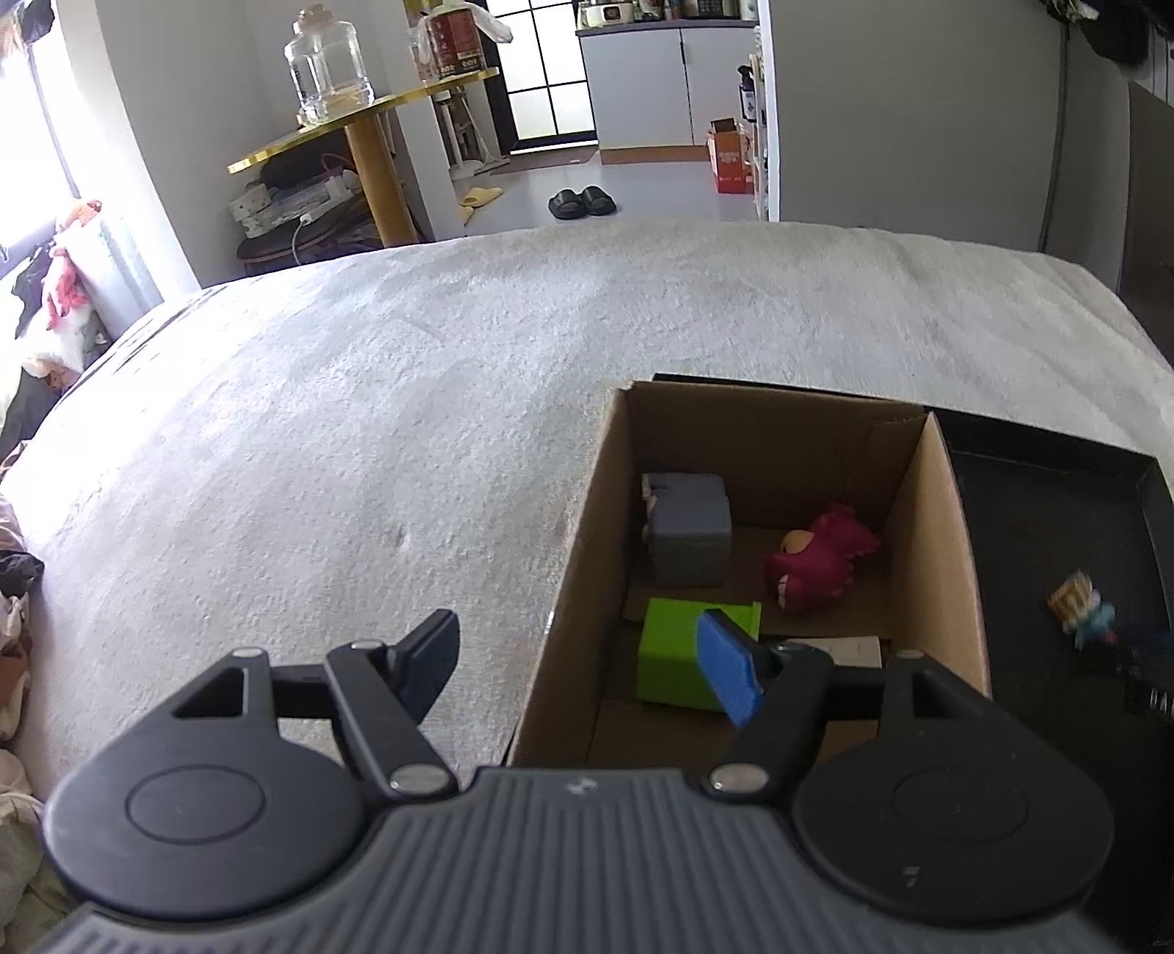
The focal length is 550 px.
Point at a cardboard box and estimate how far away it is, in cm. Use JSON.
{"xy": [580, 558], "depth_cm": 20.0}
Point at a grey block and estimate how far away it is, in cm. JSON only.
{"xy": [689, 536], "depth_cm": 25.1}
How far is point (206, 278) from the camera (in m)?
1.26
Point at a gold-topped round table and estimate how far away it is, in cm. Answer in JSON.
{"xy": [367, 139], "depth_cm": 85.0}
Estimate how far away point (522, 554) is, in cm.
32.3
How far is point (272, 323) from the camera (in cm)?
68.5
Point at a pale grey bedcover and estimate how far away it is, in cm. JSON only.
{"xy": [330, 455], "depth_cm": 43.1}
